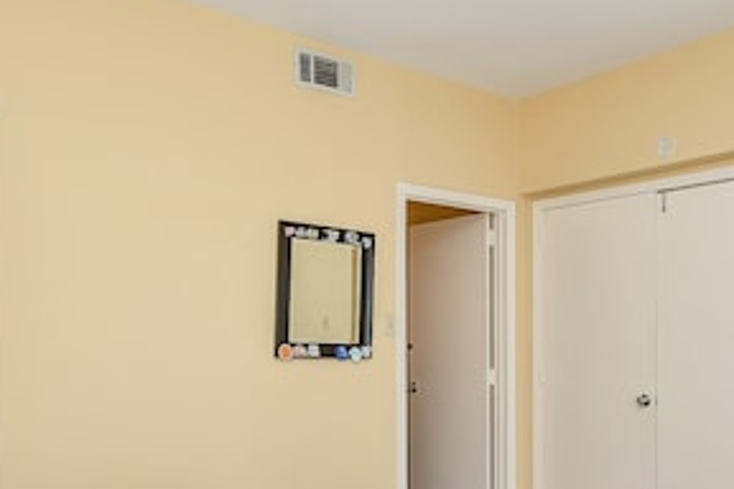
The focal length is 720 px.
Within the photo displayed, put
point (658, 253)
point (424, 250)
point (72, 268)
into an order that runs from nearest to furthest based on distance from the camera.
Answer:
point (72, 268), point (658, 253), point (424, 250)

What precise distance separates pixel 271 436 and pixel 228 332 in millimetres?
518

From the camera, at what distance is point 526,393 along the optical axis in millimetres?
4185

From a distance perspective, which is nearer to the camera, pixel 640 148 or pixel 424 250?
pixel 640 148

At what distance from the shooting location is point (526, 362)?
4.20 m

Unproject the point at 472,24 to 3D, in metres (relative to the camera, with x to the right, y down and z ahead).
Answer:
(0.50, -0.98, 3.35)

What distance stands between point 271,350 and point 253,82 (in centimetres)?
120

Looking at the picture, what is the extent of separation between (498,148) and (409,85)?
70cm

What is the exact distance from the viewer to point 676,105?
3436mm

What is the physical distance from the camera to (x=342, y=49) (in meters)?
3.69

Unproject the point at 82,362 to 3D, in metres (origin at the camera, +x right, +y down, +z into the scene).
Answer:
(-1.06, 0.47, 2.93)

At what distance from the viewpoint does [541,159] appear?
417 centimetres

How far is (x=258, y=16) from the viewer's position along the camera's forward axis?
134 inches

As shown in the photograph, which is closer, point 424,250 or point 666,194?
point 666,194

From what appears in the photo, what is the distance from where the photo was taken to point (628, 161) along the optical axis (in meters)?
3.66

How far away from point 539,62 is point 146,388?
2442mm

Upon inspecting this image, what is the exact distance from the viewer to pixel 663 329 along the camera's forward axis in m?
3.47

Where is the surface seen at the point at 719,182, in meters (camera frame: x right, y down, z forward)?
(1.70, -0.30, 3.29)

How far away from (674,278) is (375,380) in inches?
62.6

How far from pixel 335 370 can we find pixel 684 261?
1.81 metres

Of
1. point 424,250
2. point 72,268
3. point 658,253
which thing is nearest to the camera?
point 72,268

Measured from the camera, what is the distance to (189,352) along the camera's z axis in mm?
3162

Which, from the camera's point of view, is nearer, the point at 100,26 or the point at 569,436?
the point at 100,26
